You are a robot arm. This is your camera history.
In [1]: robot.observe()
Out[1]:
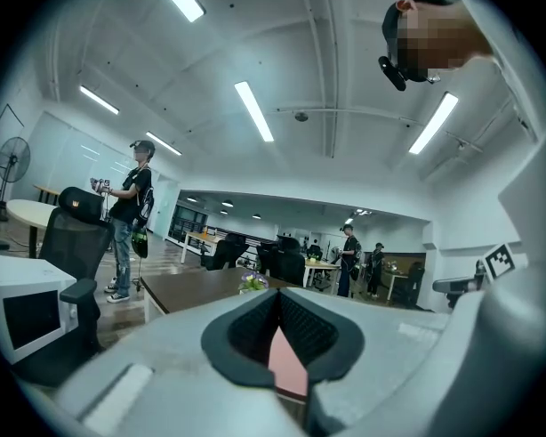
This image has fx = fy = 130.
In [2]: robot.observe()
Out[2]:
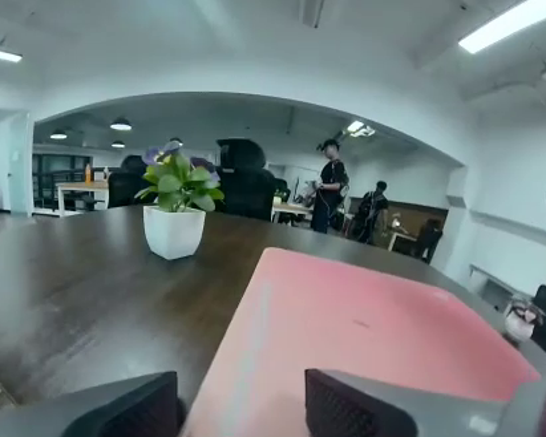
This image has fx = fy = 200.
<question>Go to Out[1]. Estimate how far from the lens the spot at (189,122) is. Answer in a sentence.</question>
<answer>The distance between the lens and the spot at (189,122) is 9.6 feet.</answer>
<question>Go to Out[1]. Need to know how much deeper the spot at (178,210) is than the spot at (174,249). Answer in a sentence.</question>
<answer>The spot at (178,210) sits deeper in the scene than the spot at (174,249), by 3.9 feet.</answer>
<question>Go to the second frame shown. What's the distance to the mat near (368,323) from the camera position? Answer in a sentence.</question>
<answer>Measured from the camera, the mat near (368,323) is 0.6 feet away.</answer>
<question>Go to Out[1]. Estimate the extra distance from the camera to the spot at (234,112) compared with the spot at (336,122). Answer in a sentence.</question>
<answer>Measured from the camera, the spot at (234,112) sits behind the spot at (336,122) by 1.7 feet.</answer>
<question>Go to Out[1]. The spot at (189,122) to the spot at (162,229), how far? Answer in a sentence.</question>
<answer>From the spot at (189,122) to the spot at (162,229) it is 12.4 feet.</answer>
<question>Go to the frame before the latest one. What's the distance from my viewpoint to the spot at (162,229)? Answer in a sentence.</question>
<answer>From where the picture was taken, the spot at (162,229) is about 13.8 feet away.</answer>
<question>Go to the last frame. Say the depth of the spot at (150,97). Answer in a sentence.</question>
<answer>Looking through the camera, the spot at (150,97) is about 8.4 feet away.</answer>
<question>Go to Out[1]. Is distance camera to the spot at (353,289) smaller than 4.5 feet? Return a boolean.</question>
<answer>false</answer>
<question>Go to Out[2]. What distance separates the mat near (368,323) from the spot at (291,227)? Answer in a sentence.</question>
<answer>In the real scene, the mat near (368,323) and the spot at (291,227) are separated by 1.9 feet, point to point.</answer>
